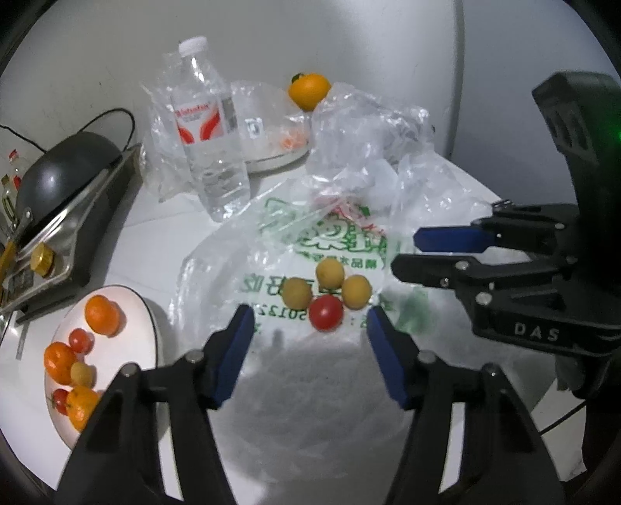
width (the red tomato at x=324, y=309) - 3 centimetres
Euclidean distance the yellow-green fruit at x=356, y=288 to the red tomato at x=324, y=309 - 3 centimetres
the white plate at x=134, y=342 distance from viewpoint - 16 centimetres
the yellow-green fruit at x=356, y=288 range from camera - 18 centimetres
